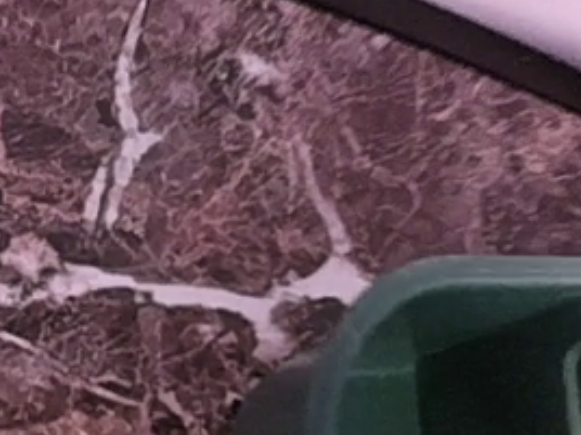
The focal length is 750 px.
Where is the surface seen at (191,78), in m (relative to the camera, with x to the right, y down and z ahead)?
(-0.028, -0.040, 0.209)

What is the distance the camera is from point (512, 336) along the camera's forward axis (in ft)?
0.52

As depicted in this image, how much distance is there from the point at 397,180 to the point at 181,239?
69mm

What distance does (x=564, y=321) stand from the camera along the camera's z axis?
0.14m

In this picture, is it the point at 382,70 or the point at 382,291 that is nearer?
the point at 382,291

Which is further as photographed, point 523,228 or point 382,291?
point 523,228

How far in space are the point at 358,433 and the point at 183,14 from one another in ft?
0.43

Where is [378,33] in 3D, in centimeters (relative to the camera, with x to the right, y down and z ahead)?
(2.8, -6.0, 23.6)

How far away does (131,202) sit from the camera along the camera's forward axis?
193mm

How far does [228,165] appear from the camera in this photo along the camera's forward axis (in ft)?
0.67

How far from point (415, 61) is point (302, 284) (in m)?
0.09

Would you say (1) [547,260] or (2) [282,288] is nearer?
(1) [547,260]

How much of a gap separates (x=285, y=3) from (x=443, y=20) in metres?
0.06

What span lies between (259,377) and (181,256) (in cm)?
3.8

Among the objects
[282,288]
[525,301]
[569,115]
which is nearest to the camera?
[525,301]

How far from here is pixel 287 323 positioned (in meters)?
0.20

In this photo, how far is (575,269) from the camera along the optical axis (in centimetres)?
12.9

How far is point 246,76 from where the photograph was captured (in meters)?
0.21

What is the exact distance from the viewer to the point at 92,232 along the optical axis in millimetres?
188

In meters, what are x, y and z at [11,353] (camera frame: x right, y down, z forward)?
(-0.069, 0.033, 0.172)

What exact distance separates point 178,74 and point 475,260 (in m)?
0.12

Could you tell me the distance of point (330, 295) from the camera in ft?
0.67

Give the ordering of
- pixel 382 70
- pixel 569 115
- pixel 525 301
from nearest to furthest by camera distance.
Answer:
pixel 525 301 < pixel 382 70 < pixel 569 115
